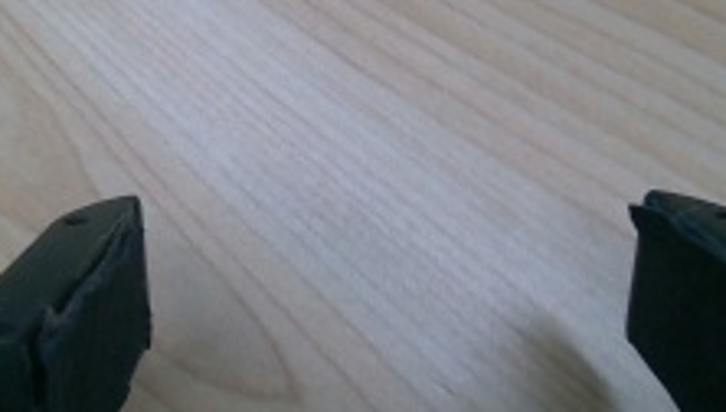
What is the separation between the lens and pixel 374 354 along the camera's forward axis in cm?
12.1

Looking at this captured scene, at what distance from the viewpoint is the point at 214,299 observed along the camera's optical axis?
12.2 cm

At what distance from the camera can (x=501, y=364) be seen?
12.3 cm

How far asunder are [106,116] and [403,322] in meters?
0.068

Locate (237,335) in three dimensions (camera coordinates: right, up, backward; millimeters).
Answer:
(-21, -22, -120)

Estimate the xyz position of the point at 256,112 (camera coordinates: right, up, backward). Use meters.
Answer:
(-0.021, 0.018, -0.138)

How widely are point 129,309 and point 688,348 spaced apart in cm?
6.6

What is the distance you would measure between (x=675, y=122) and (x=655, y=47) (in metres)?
0.019

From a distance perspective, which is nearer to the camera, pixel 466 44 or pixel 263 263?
pixel 263 263

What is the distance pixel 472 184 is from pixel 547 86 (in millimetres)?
28

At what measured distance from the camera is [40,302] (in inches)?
2.60

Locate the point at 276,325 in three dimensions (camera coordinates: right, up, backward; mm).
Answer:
(-15, -20, -122)

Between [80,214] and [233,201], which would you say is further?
[233,201]

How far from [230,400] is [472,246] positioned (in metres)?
0.050

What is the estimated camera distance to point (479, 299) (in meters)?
0.127

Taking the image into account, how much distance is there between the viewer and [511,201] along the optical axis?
135 millimetres

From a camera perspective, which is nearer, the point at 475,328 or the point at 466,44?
the point at 475,328

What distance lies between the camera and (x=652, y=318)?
9.3 centimetres

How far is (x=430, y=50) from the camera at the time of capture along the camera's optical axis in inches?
5.79

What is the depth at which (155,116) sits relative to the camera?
0.135 m

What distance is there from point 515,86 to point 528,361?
5.5cm

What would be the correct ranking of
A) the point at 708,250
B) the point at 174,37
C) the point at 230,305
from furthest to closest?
the point at 174,37 → the point at 230,305 → the point at 708,250

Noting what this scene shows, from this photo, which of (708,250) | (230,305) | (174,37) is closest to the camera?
(708,250)
